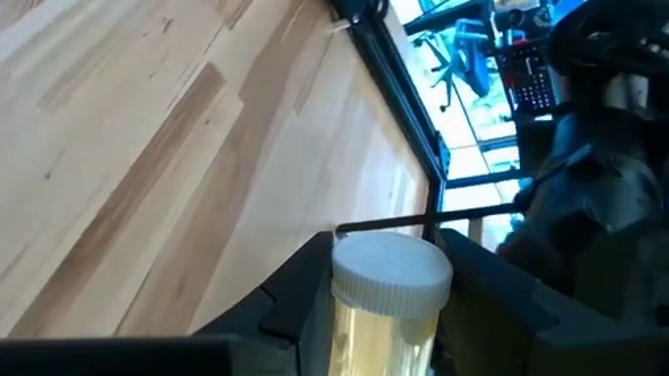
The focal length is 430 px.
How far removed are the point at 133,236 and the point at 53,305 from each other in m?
0.052

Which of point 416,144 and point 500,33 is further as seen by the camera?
point 500,33

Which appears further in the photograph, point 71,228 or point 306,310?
point 71,228

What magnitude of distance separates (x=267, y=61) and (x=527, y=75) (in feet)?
6.740

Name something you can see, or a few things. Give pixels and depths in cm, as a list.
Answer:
- yellow bottle (380, 321): 8.7 cm

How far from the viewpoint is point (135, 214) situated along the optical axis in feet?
0.825

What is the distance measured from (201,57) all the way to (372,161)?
27.0cm

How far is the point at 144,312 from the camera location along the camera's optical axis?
0.249 m

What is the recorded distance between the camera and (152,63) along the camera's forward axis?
0.275m

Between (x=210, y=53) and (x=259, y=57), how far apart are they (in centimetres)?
5.7

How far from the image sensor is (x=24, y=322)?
19.9 centimetres

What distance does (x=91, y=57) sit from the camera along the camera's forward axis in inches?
9.47

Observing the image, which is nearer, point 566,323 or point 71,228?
point 566,323

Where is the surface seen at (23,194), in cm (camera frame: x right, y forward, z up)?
(-14.6, 20.4, -0.3)

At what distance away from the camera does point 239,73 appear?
343mm

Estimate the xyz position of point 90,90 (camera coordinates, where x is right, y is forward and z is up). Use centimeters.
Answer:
(-13.4, 23.8, 5.4)

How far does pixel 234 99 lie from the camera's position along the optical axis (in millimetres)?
335

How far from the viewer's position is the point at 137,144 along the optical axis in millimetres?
259
